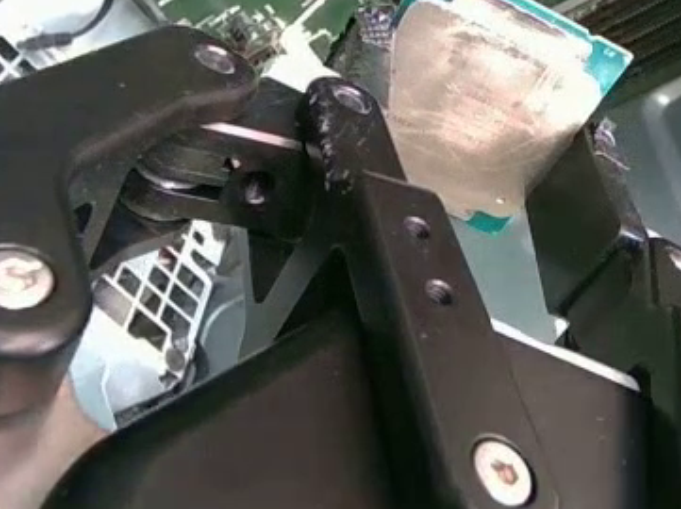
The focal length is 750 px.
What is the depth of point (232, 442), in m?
0.061
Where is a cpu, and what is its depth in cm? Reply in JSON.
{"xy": [495, 91], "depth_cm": 14.4}
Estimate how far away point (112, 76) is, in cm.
9.1
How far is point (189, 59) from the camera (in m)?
0.102
